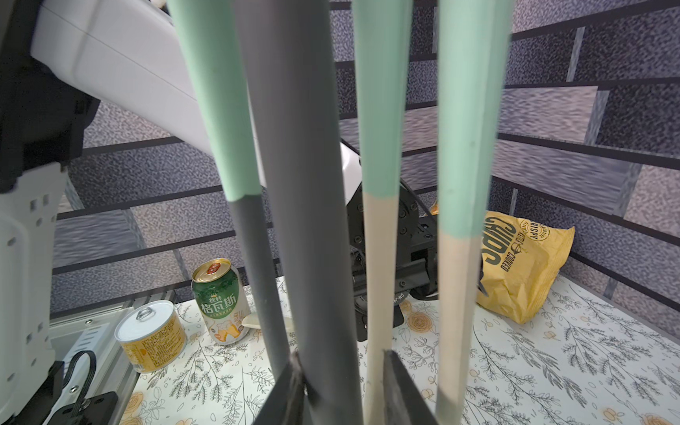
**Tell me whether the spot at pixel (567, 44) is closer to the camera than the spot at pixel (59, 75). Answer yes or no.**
no

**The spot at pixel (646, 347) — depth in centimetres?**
34.0 cm

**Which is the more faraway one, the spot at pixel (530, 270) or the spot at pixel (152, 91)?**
the spot at pixel (530, 270)

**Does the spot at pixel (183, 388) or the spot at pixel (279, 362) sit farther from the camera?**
the spot at pixel (183, 388)

